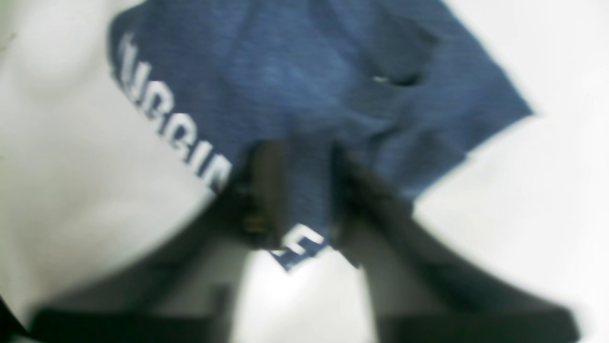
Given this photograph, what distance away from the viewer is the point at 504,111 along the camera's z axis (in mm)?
210

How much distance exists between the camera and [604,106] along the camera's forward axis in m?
0.224

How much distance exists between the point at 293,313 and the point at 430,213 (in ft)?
0.453

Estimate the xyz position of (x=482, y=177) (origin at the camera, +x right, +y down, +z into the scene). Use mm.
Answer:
(149, 5, 218)

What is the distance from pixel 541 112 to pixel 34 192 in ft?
1.467

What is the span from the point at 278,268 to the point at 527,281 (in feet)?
0.665

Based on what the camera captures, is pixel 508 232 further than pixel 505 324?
Yes

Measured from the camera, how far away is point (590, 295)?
0.207 metres

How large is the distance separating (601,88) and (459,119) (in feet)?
0.490

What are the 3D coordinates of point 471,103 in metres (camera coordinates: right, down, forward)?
(0.129, -0.054, 0.202)

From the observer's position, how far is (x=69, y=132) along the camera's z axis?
0.748 feet

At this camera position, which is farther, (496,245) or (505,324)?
(496,245)

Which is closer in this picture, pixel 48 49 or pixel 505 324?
pixel 505 324

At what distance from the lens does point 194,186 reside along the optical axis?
221 mm

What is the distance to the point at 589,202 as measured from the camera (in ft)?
0.706

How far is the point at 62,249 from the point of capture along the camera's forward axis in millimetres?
220

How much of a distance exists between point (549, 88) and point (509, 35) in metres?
0.058

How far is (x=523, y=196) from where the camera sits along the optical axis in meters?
0.216

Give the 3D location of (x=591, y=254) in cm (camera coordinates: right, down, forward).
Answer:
(23.6, 6.8, 21.0)

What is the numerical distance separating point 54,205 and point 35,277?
63 mm

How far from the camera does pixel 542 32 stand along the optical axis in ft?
0.761
